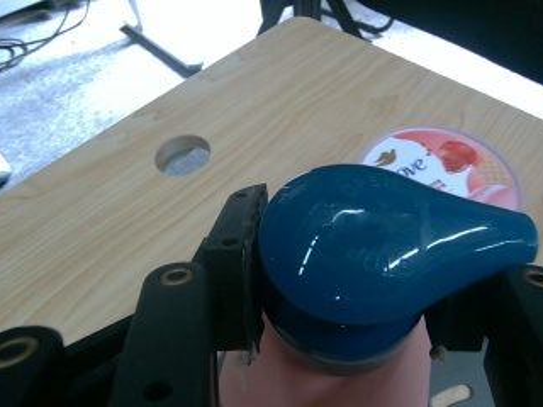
Camera distance of the surface at column 231, row 144?
33.9 cm
How far is it from the blue-capped bottle seen at column 382, row 255 over to the surface at column 245, row 73?
36.4 cm
